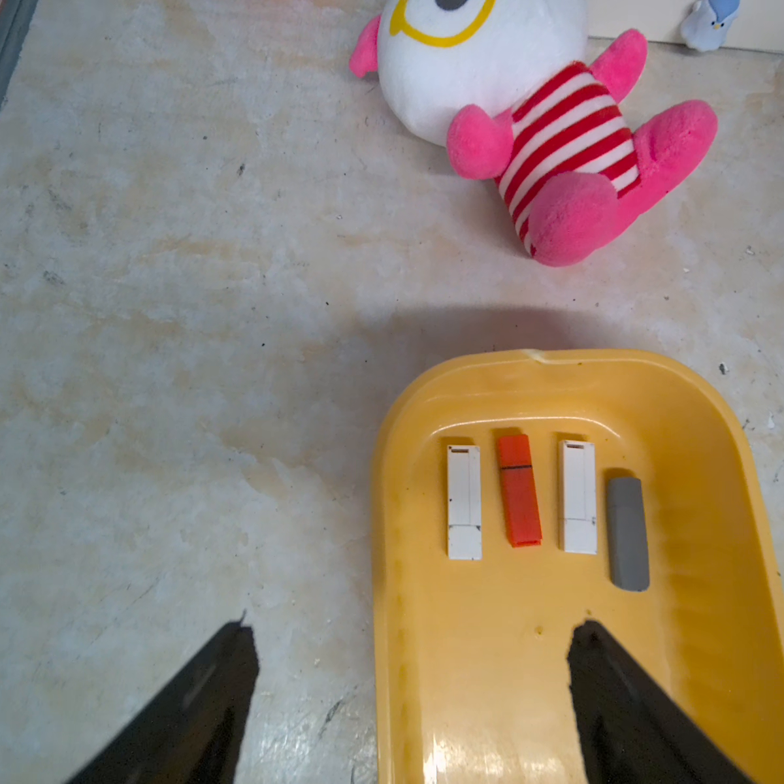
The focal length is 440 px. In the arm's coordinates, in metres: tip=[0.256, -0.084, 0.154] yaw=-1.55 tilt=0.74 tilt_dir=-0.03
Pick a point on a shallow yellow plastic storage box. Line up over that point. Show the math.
Shallow yellow plastic storage box: pixel (476, 624)
Spot straight below the gripper: (410, 574)
Offset right in the image: about 0.035 m
Offset up in the image: about -0.023 m
Image right, in the arm's axes = (cos(yaw), sin(yaw)) = (cos(-1.55), sin(-1.55)) = (0.021, -1.000)
Image up, in the arm's axes = (-sin(yaw), cos(yaw)) = (1.000, 0.021)
Move = offset right * image right + offset up * image up = 0.035 * (0.021, -1.000) + (-0.023) * (1.000, 0.021) = (-0.022, -0.035) m
Target = tip + move = (0.256, -0.084) + (-0.022, -0.035) = (0.234, -0.119) m
Length of the move = sqrt((-0.022)^2 + (-0.035)^2) = 0.041 m
Lined up before the move (within 0.02 m)? 0.041 >= 0.02, so no
